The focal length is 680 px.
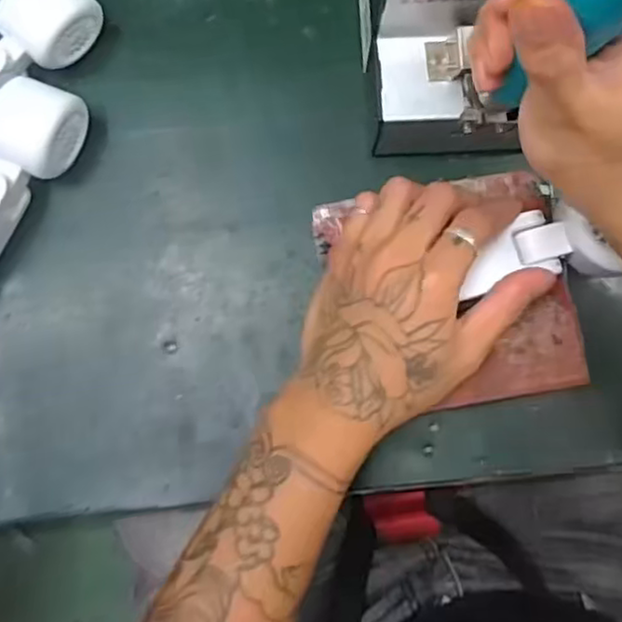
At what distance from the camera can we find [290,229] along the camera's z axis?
45.7 cm

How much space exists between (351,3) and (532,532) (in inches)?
17.91

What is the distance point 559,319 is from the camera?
410 mm

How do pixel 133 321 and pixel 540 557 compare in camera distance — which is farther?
pixel 540 557

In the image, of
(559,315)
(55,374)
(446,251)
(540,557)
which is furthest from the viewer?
(540,557)

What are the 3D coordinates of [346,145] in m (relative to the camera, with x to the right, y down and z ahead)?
(0.025, -0.119, 0.461)

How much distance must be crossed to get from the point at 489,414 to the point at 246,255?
181 millimetres

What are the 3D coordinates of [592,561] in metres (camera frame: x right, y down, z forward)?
(0.221, 0.184, 0.590)

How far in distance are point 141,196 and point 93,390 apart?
127mm

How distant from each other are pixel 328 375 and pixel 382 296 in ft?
0.170

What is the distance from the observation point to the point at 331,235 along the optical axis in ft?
1.350

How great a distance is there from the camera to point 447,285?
350 mm

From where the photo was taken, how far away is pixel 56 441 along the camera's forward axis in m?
0.458

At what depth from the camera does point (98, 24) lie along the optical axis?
0.442m

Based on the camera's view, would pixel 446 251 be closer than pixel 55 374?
Yes

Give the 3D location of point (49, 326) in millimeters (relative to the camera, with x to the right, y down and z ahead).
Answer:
(-170, 4, 456)

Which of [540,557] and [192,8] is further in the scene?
[540,557]

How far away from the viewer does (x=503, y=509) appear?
633 millimetres

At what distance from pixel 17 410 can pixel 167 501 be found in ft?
0.362

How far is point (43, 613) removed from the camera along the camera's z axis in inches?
49.37

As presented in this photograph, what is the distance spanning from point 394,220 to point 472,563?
341 millimetres

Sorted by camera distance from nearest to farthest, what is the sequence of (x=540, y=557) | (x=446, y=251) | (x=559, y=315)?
1. (x=446, y=251)
2. (x=559, y=315)
3. (x=540, y=557)

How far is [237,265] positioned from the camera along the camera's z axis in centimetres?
45.6
